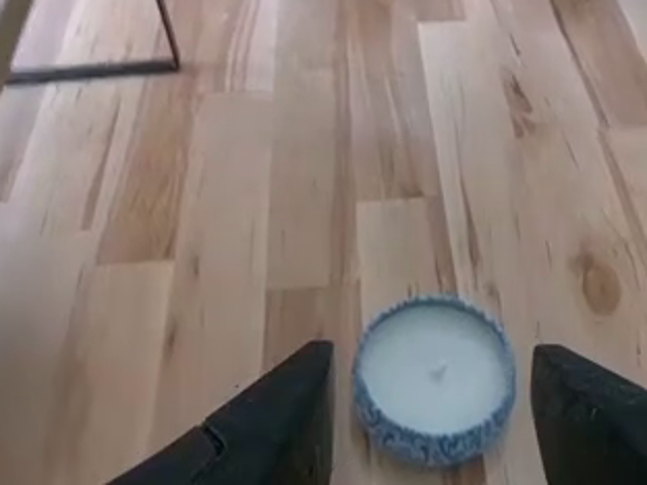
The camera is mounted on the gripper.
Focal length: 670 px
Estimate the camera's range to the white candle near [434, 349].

about 26.3 centimeters

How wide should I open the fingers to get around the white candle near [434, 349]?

about 5.5 centimeters

